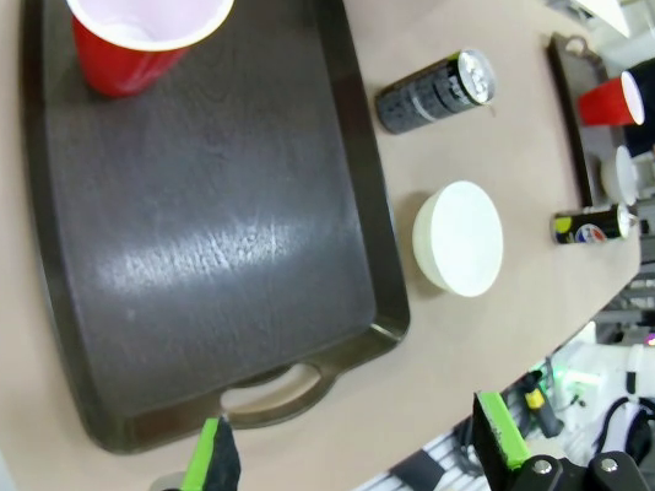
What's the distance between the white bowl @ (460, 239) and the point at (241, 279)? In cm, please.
~22.1 cm
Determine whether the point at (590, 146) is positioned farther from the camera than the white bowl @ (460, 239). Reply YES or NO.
YES
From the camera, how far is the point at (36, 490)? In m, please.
~0.232 m
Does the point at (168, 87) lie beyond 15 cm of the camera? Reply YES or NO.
YES
